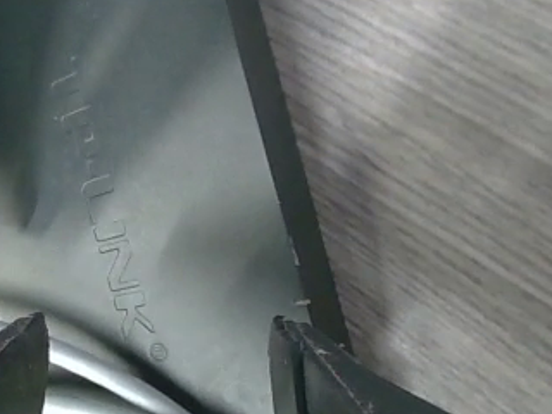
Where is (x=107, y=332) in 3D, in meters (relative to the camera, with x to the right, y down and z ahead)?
(-0.047, 0.035, 0.184)

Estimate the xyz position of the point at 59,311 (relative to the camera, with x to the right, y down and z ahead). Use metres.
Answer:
(-0.063, 0.030, 0.190)

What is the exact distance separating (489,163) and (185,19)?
7.9cm

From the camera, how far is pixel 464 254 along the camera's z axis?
171mm

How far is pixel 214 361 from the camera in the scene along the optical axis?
0.174 meters

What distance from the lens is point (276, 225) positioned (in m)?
0.164

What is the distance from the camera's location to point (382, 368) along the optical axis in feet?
0.606

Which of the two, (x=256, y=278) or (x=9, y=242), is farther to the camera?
(x=9, y=242)

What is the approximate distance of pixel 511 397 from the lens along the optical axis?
0.561 ft

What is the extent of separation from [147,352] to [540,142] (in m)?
0.109

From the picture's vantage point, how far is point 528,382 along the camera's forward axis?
0.555 ft

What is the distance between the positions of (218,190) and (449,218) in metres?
0.056

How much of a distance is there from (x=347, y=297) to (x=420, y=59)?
6.3 cm

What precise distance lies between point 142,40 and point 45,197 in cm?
5.2

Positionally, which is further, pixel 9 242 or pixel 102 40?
pixel 9 242

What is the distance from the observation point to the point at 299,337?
13.3 cm

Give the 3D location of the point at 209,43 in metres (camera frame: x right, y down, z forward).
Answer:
(-0.016, -0.039, 0.164)

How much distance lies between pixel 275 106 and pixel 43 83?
63 millimetres

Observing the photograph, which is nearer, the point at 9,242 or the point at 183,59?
the point at 183,59

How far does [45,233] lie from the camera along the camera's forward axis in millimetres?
187

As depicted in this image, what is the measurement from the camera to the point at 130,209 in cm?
17.6
